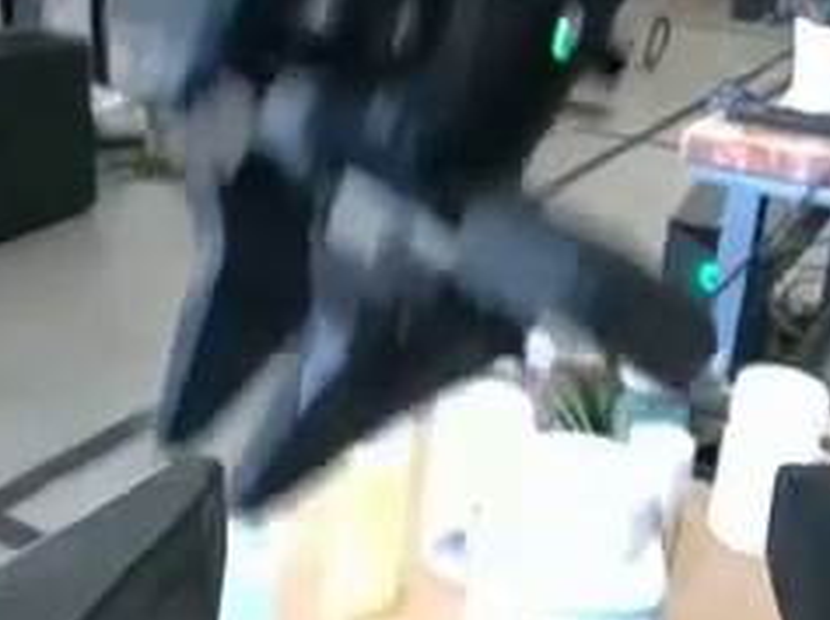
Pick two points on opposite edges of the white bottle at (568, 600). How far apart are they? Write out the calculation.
Real span ~ 5.0 cm
Endpoints: (467, 593), (662, 607)
Apparent span = sqrt((662 - 467)**2 + (607 - 593)**2) = 196 px
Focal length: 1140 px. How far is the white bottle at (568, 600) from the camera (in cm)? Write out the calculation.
Depth = focal length * real span / apparent span = 1140 * 5.0 / 196 = 29.1 cm
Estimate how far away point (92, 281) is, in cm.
309.8
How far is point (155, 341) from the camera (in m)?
2.81
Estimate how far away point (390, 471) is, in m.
0.35
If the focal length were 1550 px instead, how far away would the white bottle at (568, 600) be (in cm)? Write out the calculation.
Depth = focal length * real span / apparent span = 1550 * 5.0 / 196 = 39.5 cm
